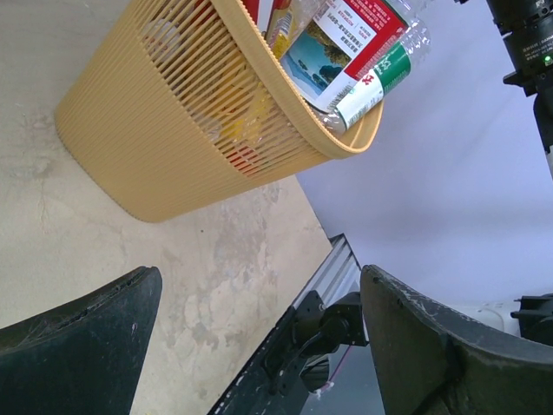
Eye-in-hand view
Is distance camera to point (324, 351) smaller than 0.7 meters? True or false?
true
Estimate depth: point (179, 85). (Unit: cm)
31.6 centimeters
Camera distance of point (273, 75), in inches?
10.7 inches
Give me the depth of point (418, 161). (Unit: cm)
73.8 centimeters
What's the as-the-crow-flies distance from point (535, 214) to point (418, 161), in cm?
22.9 centimeters
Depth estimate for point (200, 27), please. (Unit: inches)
11.3 inches
